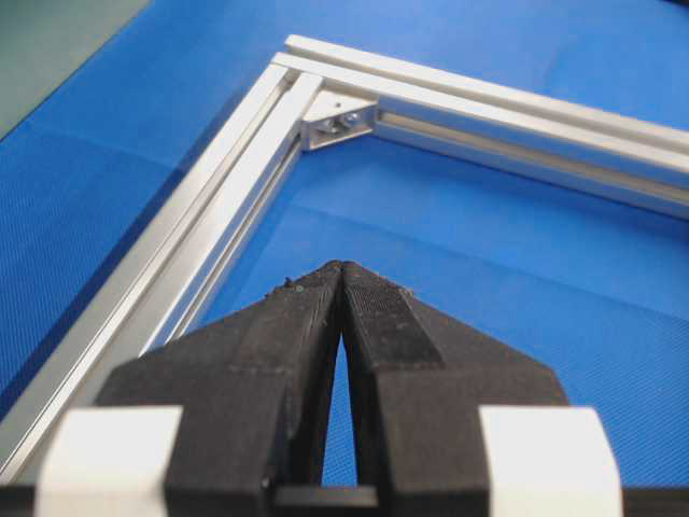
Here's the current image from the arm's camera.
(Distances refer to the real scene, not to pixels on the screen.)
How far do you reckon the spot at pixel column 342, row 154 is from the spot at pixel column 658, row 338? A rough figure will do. 17 cm
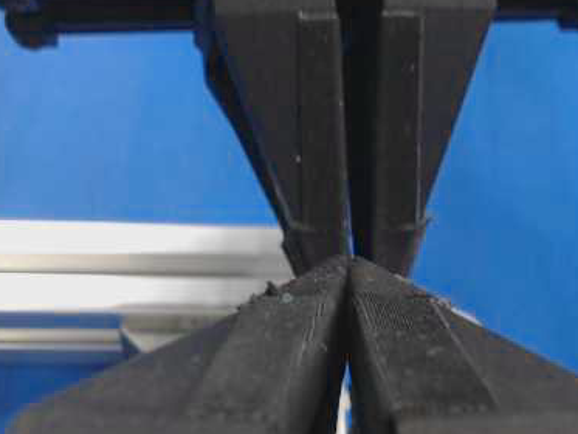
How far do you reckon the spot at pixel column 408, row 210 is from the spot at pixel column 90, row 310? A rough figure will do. 10 cm
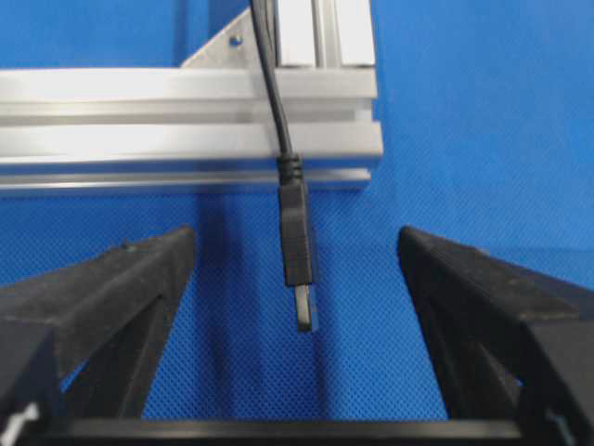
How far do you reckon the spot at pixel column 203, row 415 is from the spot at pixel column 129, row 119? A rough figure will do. 9 cm
